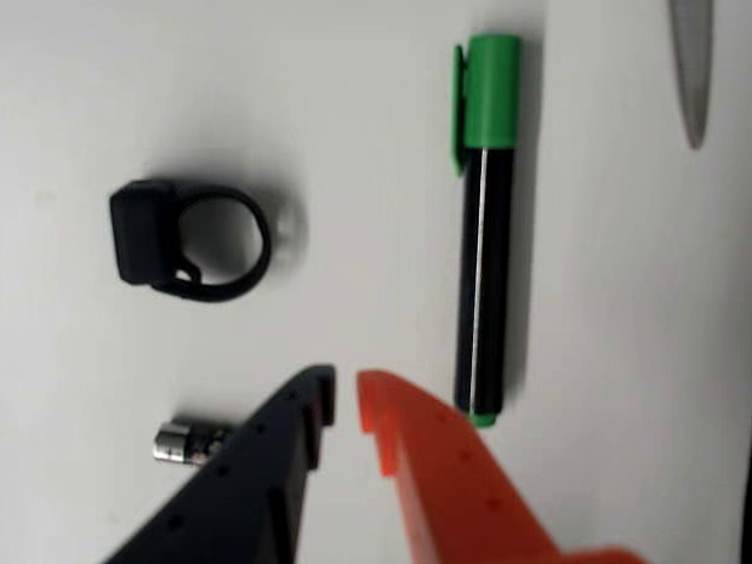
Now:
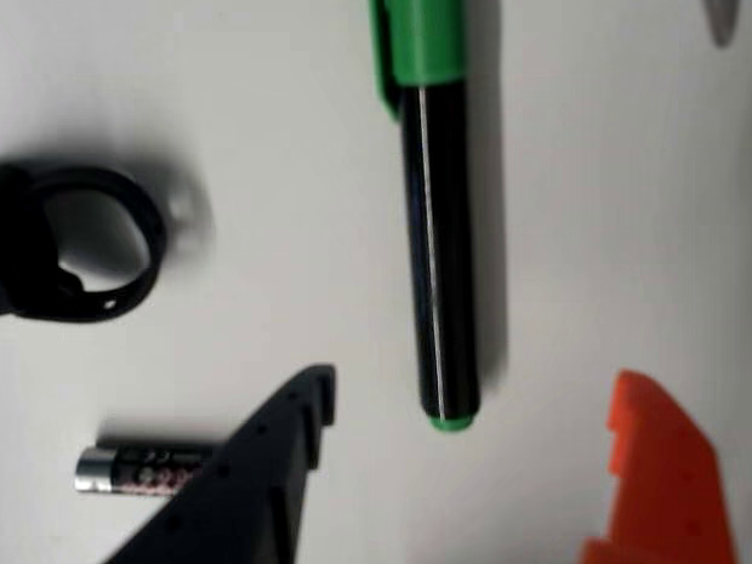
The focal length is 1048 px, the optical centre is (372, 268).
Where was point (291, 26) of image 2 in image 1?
[392, 97]
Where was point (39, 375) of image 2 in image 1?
[149, 350]
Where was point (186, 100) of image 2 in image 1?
[303, 143]
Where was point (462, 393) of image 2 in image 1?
[487, 395]
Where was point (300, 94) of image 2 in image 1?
[391, 148]
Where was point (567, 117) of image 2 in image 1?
[590, 188]
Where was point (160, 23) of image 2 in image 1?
[294, 84]
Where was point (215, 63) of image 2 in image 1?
[330, 118]
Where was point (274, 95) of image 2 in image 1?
[371, 147]
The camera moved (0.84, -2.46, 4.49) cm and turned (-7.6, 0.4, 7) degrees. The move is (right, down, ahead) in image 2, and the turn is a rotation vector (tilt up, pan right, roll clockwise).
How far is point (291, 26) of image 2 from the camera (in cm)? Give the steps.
Same point in image 1: (392, 97)
Lens distortion: small
Corrected for the turn = (392, 97) rotated by (7.6, -0.4, -7) degrees = (355, -50)
Shift in y = -50 - 26 = -76 px
Pixels from centre = -50 - 268 = -318 px
Depth = (focal length * move down - pixels from centre * move ahead) / shift = (1048 * (-2.46) - (-318) * 4.49) / (-76) = (-2578.08 - (-1427.82)) / (-76) = -1150.26 / (-76) = 15.1 cm
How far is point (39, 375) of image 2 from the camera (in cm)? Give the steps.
Same point in image 1: (149, 350)
Lens distortion: small
Corrected for the turn = (149, 350) rotated by (7.6, -0.4, -7) degrees = (145, 238)
Shift in y = 238 - 375 = -137 px
Pixels from centre = 238 - 268 = -30 px
Depth = (focal length * move down - pixels from centre * move ahead) / shift = (1048 * (-2.46) - (-30) * 4.49) / (-137) = (-2578.08 - (-134.7)) / (-137) = -2443.38 / (-137) = 17.8 cm
